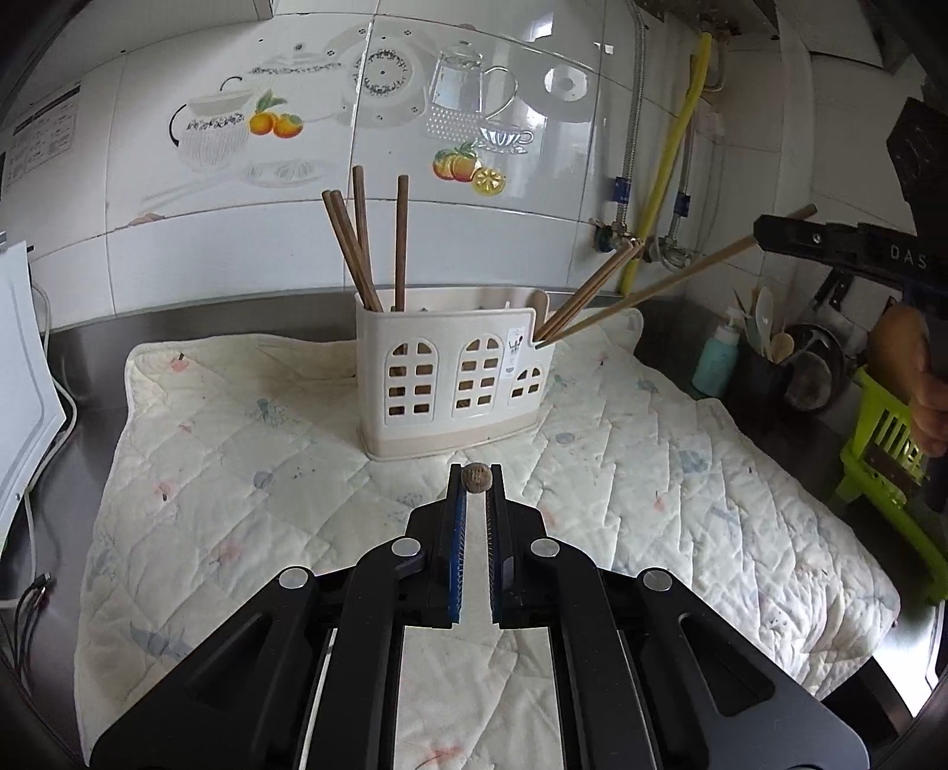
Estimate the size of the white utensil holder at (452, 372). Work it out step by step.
Real size ≈ 15.7 cm
Edges: (452, 288), (460, 448)
Size in pixels = √((460 − 452)² + (448 − 288)²) = 160 px
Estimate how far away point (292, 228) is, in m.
0.356
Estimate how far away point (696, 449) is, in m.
0.392
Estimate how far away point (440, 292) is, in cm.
34.1
